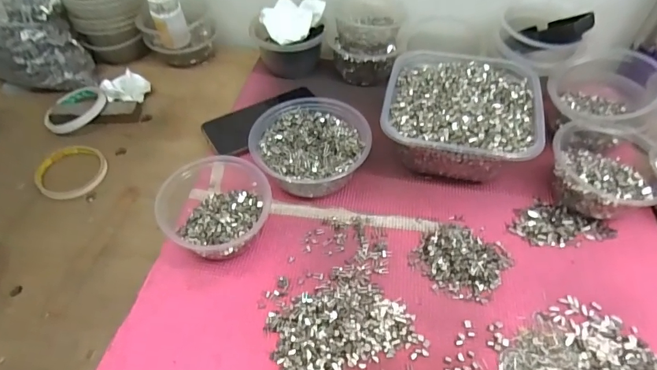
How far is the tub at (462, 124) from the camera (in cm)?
52.4
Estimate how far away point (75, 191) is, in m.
0.54
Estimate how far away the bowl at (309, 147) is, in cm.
51.0
